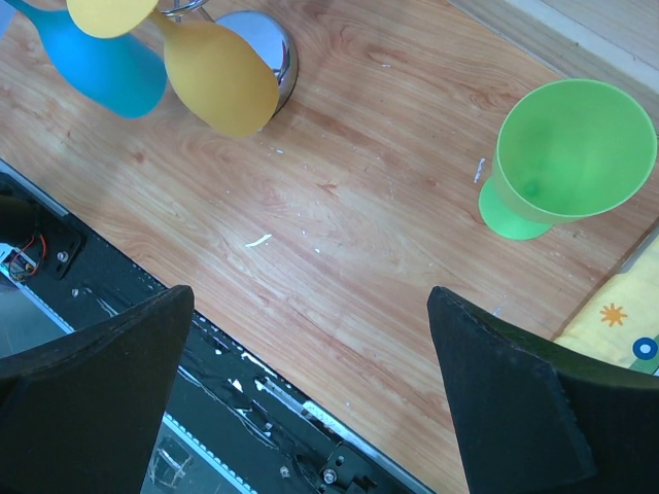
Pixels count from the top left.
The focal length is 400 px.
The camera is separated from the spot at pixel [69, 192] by 55.0 cm.
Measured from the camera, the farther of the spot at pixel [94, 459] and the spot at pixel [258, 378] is the spot at pixel [258, 378].
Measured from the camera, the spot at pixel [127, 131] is 53.3 cm away.
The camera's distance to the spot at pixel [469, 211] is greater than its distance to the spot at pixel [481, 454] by 30.0 cm.
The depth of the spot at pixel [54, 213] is 54.5 cm.
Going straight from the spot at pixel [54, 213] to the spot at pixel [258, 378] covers 36.8 cm.
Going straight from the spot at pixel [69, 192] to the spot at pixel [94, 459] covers 56.6 cm.
